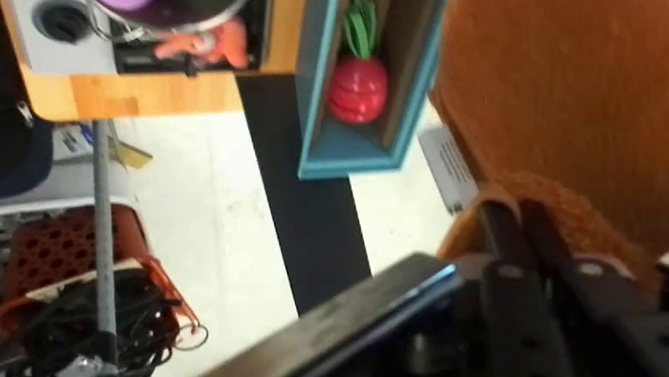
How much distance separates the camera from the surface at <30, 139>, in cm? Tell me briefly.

From the viewpoint of this photo, the surface at <30, 139> is 111.5 centimetres away.

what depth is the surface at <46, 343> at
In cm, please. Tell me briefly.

The distance between the lens and the surface at <46, 343> is 117.3 centimetres.

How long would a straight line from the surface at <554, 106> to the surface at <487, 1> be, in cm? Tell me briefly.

The estimated distance from the surface at <487, 1> to the surface at <554, 106> is 4.2 centimetres.

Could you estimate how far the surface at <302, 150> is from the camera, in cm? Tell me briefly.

The surface at <302, 150> appears at a camera distance of 58.5 centimetres.

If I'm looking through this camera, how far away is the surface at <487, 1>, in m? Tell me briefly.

The depth of the surface at <487, 1> is 0.195 metres.

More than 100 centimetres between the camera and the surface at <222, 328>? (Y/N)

Y.

